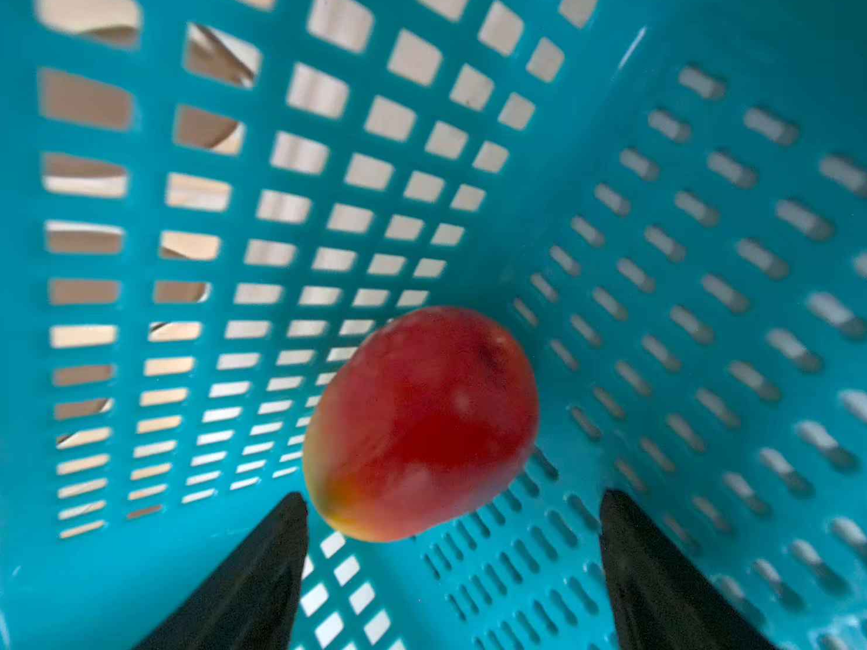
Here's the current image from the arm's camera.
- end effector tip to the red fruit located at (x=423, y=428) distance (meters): 0.029
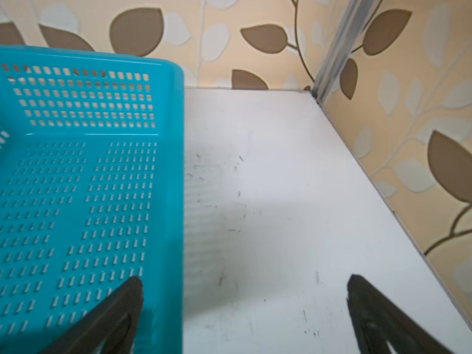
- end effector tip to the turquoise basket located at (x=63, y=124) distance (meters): 0.355
